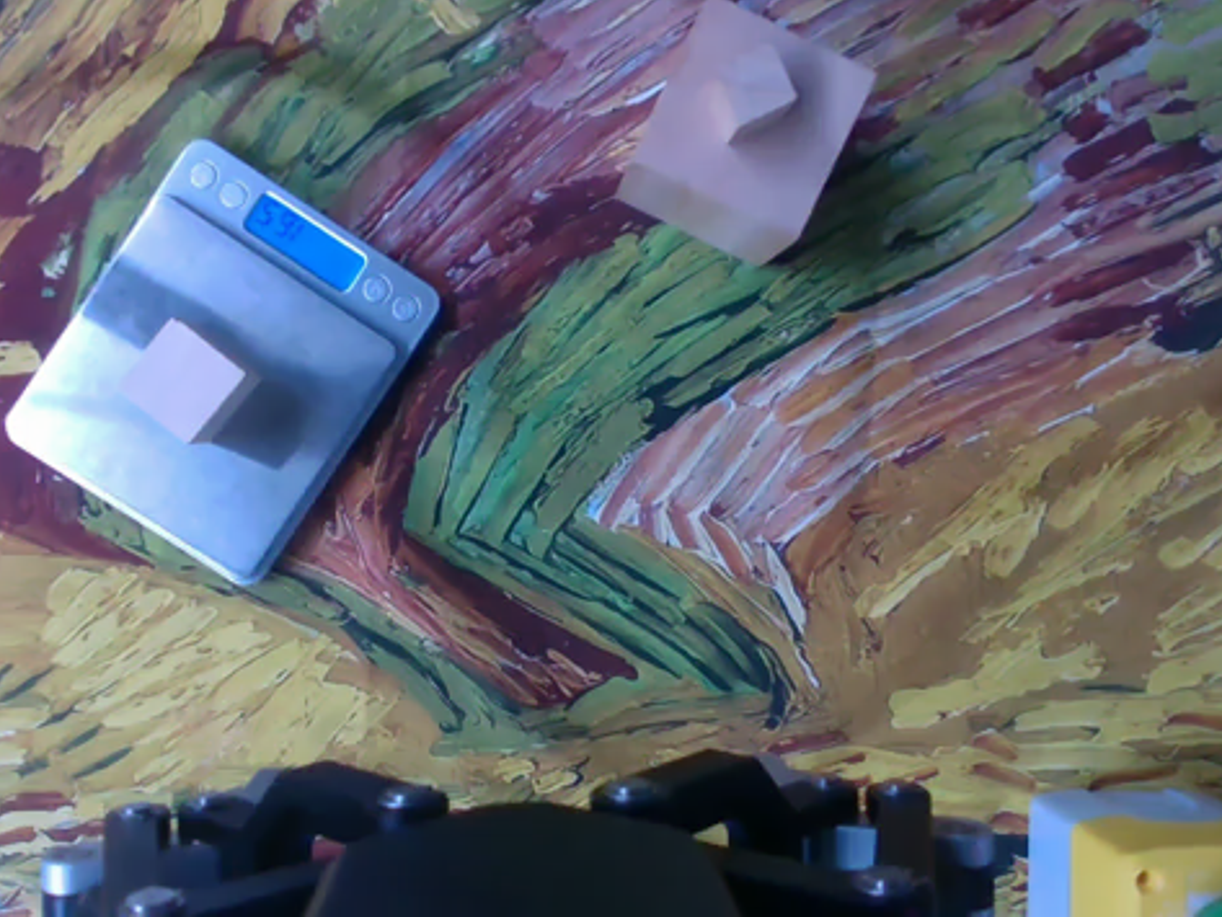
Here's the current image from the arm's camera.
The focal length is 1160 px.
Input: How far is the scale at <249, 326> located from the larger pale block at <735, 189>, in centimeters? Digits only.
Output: 17.2
